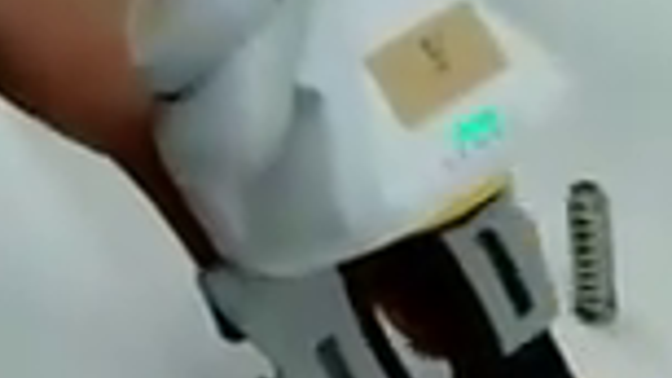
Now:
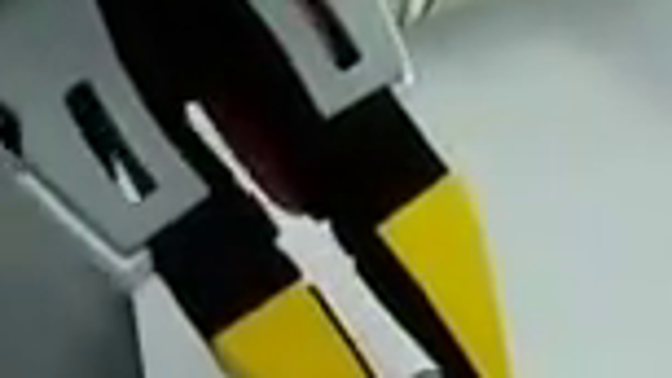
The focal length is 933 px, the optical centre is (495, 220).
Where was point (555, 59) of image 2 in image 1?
hidden
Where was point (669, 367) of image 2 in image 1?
hidden
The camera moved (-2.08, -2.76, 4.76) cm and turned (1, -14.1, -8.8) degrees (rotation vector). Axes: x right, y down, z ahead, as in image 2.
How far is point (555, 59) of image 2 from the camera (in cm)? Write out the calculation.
In image 1: hidden, so can't triangulate
Estimated depth ≈ 54.4 cm
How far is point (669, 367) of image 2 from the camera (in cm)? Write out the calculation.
In image 1: hidden, so can't triangulate
Estimated depth ≈ 33.5 cm
